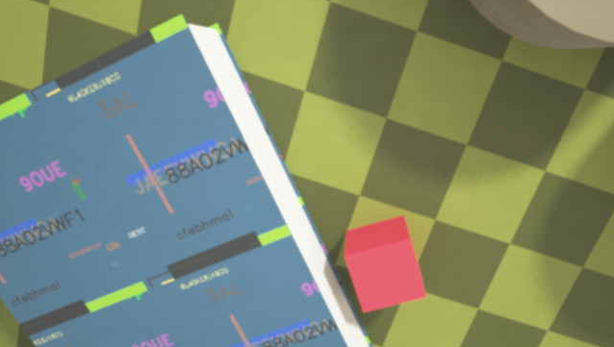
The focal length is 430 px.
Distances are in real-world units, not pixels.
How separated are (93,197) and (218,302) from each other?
0.199 feet

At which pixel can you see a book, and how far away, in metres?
(154, 239), 0.166 metres

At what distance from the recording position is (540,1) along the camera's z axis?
11.6 cm

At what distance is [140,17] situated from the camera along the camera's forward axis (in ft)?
0.595

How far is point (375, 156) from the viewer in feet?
0.598

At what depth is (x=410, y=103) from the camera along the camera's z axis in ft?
0.573

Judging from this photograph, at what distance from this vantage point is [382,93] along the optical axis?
17.5 centimetres

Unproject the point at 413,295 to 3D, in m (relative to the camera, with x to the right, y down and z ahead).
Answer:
(0.043, 0.050, 0.167)

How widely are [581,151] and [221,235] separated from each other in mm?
150

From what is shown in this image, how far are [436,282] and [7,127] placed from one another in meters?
0.182

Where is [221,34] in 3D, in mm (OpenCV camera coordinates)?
(-33, -55, 177)

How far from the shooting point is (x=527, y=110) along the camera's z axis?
0.169 m

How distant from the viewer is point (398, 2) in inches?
6.54

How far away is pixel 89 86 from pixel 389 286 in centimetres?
13.1

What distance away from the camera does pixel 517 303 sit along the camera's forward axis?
19.1 centimetres

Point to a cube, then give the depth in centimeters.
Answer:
(383,264), 16.6 centimeters
